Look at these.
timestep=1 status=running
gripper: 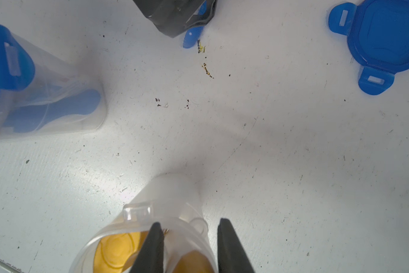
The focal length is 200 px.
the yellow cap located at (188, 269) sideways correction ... 0.2 cm to the right.
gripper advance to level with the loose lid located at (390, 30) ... 17.7 cm.
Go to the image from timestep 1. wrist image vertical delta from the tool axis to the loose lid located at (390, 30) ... 7.2 cm up.
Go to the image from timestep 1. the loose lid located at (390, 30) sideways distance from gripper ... 22.8 cm to the right.
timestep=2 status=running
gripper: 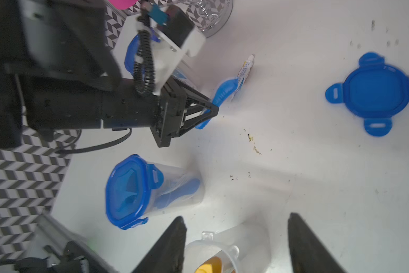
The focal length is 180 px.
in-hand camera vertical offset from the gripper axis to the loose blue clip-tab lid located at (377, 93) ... 1.0 cm up.
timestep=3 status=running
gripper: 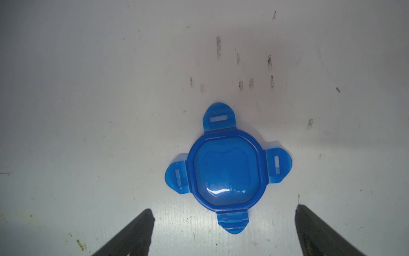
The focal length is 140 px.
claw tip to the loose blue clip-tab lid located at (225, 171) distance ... 5.4 cm.
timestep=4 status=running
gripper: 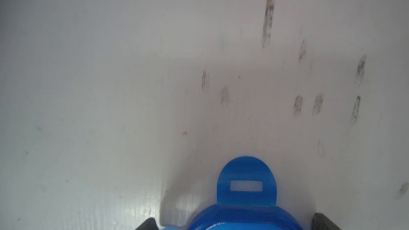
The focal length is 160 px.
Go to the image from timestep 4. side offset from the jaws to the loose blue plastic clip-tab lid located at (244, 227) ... 1.0 cm to the right.
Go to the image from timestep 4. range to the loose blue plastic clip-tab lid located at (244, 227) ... 8.3 cm.
